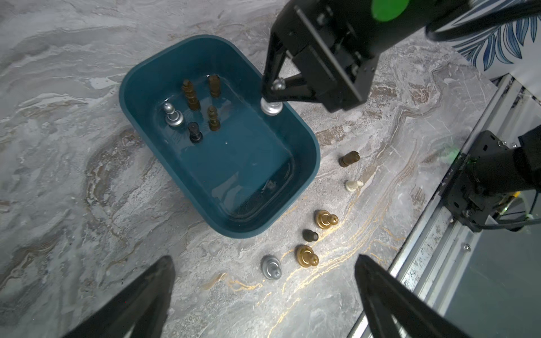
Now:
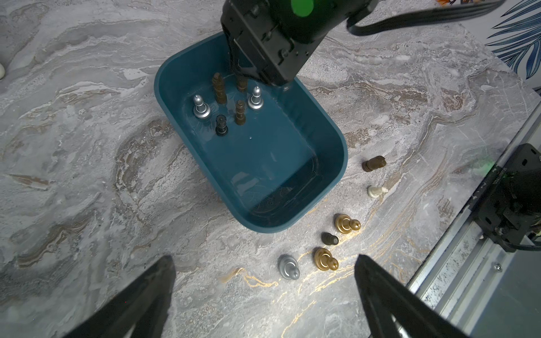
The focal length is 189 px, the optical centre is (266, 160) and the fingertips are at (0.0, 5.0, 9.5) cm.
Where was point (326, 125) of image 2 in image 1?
[298, 125]
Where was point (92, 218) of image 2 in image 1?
[62, 237]
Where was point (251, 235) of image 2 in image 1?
[232, 240]
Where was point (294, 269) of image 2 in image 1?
[275, 269]
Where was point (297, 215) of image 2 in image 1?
[274, 216]
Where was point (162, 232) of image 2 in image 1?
[139, 244]
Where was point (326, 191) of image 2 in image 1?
[302, 189]
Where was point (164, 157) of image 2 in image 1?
[138, 166]
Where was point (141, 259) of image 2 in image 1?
[118, 275]
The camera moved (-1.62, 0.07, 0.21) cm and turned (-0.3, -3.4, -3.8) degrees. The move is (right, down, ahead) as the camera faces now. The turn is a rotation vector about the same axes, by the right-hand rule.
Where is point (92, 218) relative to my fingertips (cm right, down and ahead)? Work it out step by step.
Match in image 1: (62, 237)
Lens distortion: small
Corrected for the turn = (62, 237) rotated by (0.3, 3.4, 3.8) degrees = (81, 219)
Shift in x = 81 − 92 = -11 px
Pixels from centre = 81 − 266 = -185 px
Depth = (focal length × move right − pixels from centre × move ahead) ÷ shift = (189 × (-1.62) − (-185) × 0.21) ÷ (-11) = (-306.18 − (-38.85)) ÷ (-11) = -267.33 ÷ (-11) = 24.3 cm
Right of the camera ≈ -22.4 cm
Down from the camera ≈ 7.1 cm
From the fingertips = (right, down, depth) − fingertips = (-22.4, 7.1, 24.3) − (0.0, 5.0, 9.5) = (-22.4, 2.1, 14.8) cm
Would the fingertips close on that exact spot? no
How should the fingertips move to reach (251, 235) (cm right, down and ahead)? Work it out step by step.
Match in image 1: (232, 240)
Lens distortion: small, but non-square pixels can throw off triangulation
Estimated depth ≈ 25.5 cm
Right of the camera ≈ -2.1 cm
Down from the camera ≈ 9.5 cm
From the fingertips = (right, down, depth) − fingertips = (-2.1, 9.5, 25.5) − (0.0, 5.0, 9.5) = (-2.1, 4.5, 16.0) cm
Would the fingertips close on that exact spot? no
